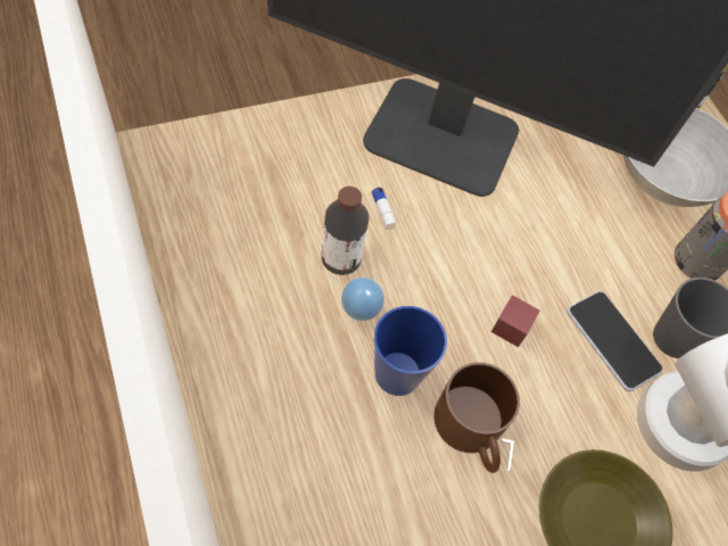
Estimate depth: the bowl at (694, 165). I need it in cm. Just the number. 119.4
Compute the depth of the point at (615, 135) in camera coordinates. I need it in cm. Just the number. 102.9
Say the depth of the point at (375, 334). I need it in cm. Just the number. 87.7
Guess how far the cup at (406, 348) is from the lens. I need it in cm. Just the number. 97.3
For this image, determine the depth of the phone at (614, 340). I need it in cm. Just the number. 102.1
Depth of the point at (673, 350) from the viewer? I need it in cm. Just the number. 100.8
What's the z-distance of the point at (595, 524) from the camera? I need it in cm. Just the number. 89.8
